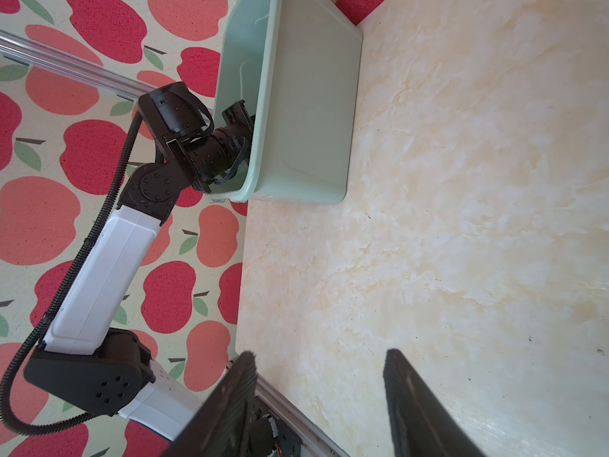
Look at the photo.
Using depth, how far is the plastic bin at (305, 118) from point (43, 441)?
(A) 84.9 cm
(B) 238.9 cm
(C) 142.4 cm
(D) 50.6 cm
A
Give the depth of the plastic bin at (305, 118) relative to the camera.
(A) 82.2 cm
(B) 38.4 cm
B
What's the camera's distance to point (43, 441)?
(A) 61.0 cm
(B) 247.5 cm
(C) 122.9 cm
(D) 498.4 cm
A
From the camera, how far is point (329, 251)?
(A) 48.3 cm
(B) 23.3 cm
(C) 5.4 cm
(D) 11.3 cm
A
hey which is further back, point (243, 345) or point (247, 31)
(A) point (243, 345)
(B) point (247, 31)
A
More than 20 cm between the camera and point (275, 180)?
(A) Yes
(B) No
A
